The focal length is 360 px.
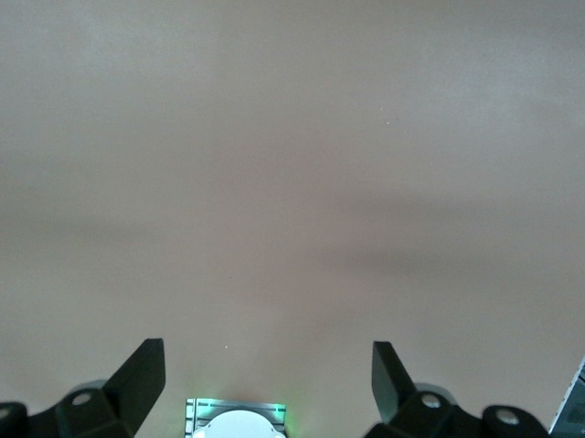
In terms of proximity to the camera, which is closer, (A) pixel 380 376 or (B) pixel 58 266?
(A) pixel 380 376

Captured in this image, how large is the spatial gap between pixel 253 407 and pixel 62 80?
66.0 centimetres

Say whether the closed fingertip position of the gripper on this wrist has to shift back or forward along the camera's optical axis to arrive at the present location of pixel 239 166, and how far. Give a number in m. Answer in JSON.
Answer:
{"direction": "forward", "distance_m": 0.388}

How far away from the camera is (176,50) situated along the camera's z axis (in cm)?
49.7

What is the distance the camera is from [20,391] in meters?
0.666

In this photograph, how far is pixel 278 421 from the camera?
2.356 feet

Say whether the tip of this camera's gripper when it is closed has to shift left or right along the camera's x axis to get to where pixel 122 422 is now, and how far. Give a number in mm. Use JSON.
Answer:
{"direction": "left", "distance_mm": 45}

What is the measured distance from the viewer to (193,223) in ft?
1.893

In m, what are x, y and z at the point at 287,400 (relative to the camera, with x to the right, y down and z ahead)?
(-0.015, 0.359, 0.702)

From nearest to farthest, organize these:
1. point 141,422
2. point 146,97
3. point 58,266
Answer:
point 141,422 → point 146,97 → point 58,266

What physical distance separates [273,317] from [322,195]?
0.240 meters

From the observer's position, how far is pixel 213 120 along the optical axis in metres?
0.528

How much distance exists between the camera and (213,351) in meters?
0.658

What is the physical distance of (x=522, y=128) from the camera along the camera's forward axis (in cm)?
55.2

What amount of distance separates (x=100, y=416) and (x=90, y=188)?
536 millimetres

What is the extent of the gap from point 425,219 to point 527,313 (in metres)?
0.291

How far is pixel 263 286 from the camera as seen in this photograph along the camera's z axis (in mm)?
619

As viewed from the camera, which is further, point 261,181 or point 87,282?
point 87,282

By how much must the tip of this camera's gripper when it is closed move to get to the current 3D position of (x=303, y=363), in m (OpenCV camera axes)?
(0.028, 0.215, 0.511)

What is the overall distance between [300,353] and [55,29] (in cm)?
64.4

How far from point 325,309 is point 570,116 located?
506 millimetres

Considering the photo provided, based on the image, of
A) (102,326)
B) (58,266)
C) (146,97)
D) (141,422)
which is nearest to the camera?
(141,422)

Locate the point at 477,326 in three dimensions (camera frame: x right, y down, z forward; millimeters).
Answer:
(346, 201, 665)

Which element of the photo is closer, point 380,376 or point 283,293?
point 380,376

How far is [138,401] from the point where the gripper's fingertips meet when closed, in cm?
6.0

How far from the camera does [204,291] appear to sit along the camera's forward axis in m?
0.618

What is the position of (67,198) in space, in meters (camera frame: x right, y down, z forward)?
(-0.361, -0.035, 0.556)
